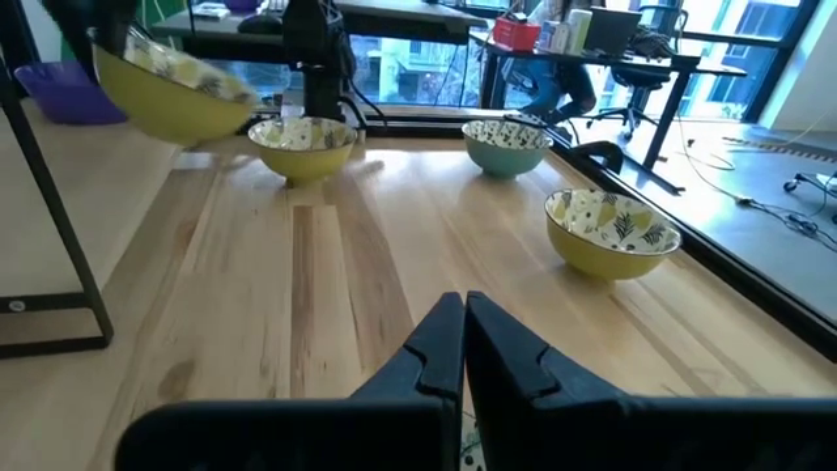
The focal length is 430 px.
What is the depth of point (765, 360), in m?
0.324
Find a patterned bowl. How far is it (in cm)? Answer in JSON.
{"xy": [321, 138], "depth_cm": 54.1}
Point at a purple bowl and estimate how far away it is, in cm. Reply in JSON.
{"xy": [73, 104], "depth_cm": 44.7}
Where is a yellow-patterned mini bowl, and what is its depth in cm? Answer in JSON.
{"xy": [187, 102], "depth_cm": 31.7}
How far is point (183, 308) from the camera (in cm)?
30.7
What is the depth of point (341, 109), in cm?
65.3
